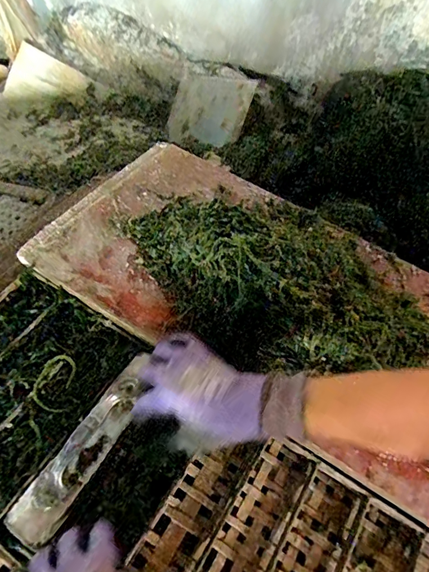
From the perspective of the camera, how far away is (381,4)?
2.793 feet

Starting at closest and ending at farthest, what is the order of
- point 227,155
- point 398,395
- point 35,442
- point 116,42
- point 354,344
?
point 398,395, point 35,442, point 354,344, point 227,155, point 116,42

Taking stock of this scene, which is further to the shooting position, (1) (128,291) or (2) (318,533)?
(1) (128,291)

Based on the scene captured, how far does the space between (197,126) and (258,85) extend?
0.620 ft

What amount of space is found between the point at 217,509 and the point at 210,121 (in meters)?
0.93

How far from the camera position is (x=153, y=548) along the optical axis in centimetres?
39.9

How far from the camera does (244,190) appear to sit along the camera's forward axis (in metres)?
0.66

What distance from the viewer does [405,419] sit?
316mm

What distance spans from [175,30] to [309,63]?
0.39 m

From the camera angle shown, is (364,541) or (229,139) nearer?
(364,541)

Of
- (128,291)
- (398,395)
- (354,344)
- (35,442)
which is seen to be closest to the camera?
(398,395)

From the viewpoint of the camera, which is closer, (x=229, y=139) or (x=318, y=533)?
(x=318, y=533)

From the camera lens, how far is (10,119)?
1237mm

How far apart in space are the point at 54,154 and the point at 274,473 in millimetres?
1033

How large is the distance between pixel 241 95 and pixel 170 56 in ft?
0.90

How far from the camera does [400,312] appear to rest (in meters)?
0.53

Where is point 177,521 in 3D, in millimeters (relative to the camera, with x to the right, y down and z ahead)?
(-37, 239, 414)

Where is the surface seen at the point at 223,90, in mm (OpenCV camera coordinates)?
(23, -506, 1061)

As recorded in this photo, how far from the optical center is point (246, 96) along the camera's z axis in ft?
3.42

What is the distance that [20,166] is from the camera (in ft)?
3.58

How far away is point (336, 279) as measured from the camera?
1.662 ft

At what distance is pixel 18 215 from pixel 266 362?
1.746ft

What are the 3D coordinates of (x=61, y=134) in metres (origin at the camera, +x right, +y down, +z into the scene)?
(-0.446, -0.441, 1.189)
